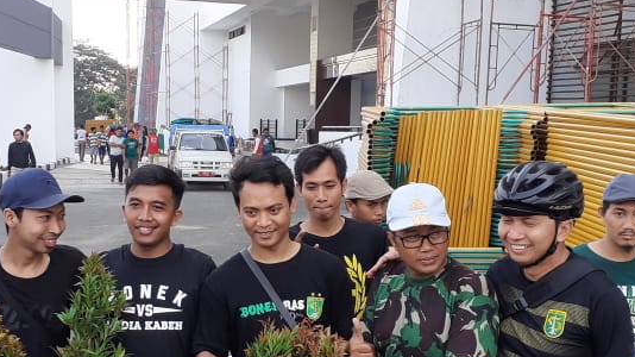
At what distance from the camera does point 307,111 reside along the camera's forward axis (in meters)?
39.8

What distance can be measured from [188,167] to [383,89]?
599cm

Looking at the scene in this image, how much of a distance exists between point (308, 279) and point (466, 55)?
18307mm

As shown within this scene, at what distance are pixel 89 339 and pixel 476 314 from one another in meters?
1.21

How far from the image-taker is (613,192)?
11.5 feet

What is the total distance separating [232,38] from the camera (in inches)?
1812

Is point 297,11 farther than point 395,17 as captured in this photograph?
Yes

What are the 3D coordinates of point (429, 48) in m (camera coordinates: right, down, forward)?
(2.69, -3.11, 20.15)

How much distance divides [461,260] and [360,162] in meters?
4.69

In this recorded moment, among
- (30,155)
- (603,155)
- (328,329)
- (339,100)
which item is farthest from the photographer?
(339,100)

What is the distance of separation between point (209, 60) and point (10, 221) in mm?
46327

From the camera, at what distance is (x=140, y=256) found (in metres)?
2.85

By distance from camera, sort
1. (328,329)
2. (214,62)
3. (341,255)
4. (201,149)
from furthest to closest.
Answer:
(214,62), (201,149), (341,255), (328,329)

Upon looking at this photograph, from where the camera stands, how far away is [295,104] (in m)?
40.4

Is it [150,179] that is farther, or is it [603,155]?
[603,155]

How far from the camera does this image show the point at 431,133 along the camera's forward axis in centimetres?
962

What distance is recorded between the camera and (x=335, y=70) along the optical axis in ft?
107

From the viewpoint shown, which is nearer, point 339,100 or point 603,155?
point 603,155

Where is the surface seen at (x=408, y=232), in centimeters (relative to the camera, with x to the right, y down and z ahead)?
(28, 17, 252)

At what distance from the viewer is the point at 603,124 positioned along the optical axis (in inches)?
277

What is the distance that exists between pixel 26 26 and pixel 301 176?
25.2 meters

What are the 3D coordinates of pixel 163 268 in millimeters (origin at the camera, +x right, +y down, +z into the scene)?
(-534, 311, 2811)

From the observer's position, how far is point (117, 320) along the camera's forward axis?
2627mm
